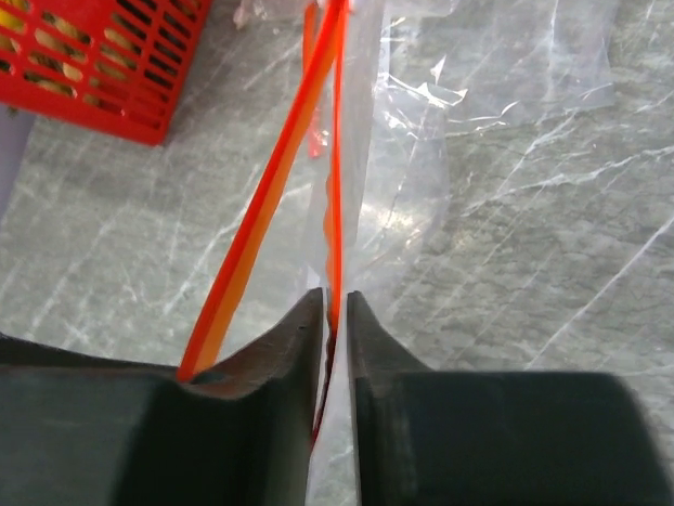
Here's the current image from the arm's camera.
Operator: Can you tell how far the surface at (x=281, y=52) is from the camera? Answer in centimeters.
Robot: I'd estimate 42 cm.
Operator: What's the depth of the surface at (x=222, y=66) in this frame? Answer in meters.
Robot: Roughly 0.45 m.
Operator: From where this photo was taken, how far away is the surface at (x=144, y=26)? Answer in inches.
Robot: Roughly 15 in from the viewpoint.
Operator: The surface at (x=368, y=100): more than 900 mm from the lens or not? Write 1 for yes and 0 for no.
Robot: 0
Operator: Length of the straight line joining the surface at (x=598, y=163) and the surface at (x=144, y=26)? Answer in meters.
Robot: Somewhere around 0.41 m.
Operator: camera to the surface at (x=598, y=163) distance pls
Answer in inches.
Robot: Roughly 12 in from the viewpoint.
